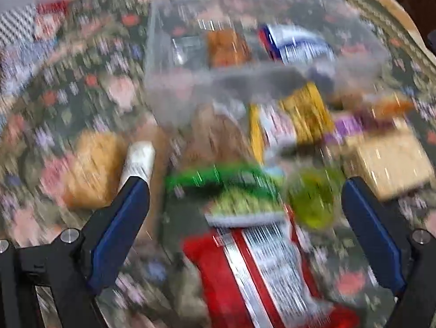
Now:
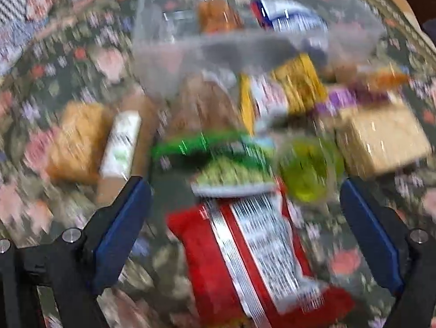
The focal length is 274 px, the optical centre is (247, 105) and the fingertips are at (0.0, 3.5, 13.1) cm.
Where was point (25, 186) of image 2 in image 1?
[42, 211]
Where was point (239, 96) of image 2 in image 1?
[248, 126]
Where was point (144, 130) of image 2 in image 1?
[157, 161]
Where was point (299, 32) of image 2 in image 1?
[305, 60]
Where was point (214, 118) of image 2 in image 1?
[225, 151]
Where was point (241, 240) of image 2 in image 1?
[253, 266]
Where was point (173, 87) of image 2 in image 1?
[185, 117]
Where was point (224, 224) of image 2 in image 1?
[237, 251]
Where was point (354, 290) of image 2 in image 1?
[359, 309]
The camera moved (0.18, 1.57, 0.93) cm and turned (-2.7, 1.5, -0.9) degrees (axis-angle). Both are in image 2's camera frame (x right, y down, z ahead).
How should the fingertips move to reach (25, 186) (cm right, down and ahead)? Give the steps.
Match in image 1: (42, 211)
Lens distortion: too large to triangulate
Estimated depth ≈ 18.5 cm
Right of the camera ≈ -20.7 cm
Down from the camera ≈ 7.5 cm
From the fingertips = (right, down, depth) − fingertips = (-20.7, 7.5, 18.5) − (0.0, 3.5, 13.1) = (-20.7, 4.0, 5.4) cm
Would the fingertips close on that exact spot? no
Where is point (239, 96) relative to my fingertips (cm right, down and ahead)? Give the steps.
Match in image 1: (248, 126)
Lens distortion: small
Corrected for the turn = (248, 126) rotated by (2.7, -1.5, 0.9) degrees = (241, 113)
Parallax in y = 113 − 96 = 17 px
Pixels from centre = 113 − 105 = 8 px
Depth = (focal length × move down − pixels from centre × move ahead) ÷ parallax = (274 × 1.57 − 8 × 0.93) ÷ 17 = (430.18 − 7.44) ÷ 17 = 422.74 ÷ 17 = 24.9 cm
Right of the camera = (x − centre x) × depth ÷ focal length = (239 − 247) × 24.9 ÷ 274 = -0.7 cm
Down from the camera = (y − centre y) × depth ÷ focal length = (96 − 105) × 24.9 ÷ 274 = -0.8 cm
From the fingertips = (right, down, depth) − fingertips = (-0.7, -0.8, 24.9) − (0.0, 3.5, 13.1) = (-0.7, -4.3, 11.8) cm
Would the fingertips close on that exact spot? no
